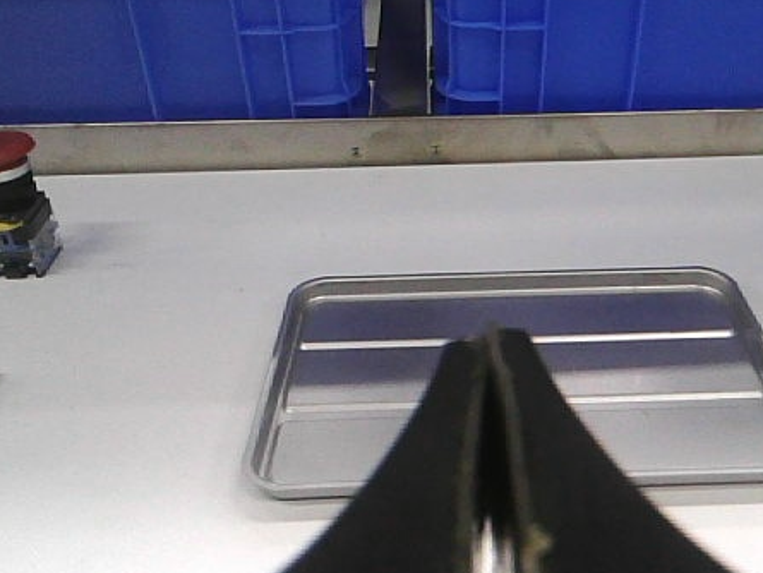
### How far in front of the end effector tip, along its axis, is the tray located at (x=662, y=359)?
0.253 meters

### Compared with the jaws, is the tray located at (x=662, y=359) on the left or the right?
right

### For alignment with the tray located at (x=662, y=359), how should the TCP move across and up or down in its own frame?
right 0.087 meters, down 0.159 meters

